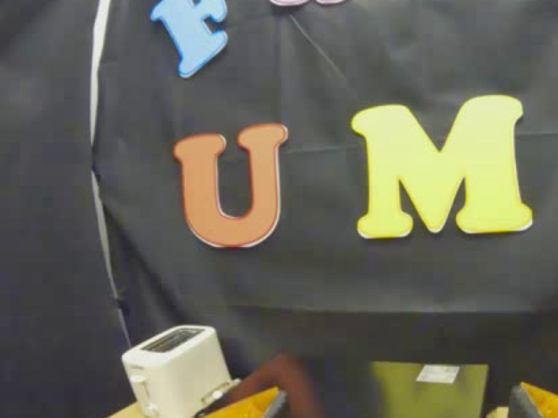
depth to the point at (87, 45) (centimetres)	104
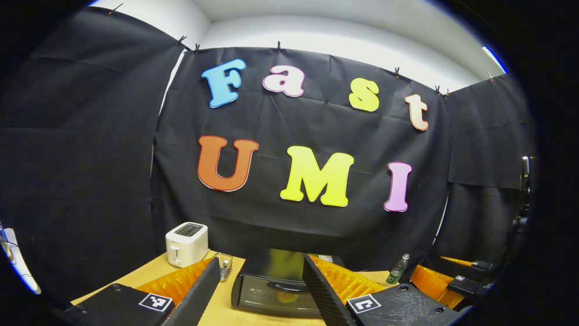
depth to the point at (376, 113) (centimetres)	92
